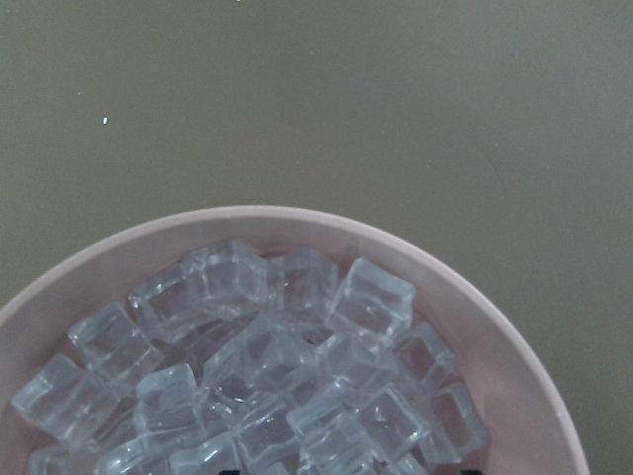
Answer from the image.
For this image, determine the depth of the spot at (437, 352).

I'd say 20.0cm.

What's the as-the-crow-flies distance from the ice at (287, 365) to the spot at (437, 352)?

It comes to 6.7cm.

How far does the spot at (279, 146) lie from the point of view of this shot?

That's 23.7cm.

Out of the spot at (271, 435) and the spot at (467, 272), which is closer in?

That's the spot at (271, 435).

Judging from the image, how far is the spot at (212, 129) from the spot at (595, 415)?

Close to 24.3cm.

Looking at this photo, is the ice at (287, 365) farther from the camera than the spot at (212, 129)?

No

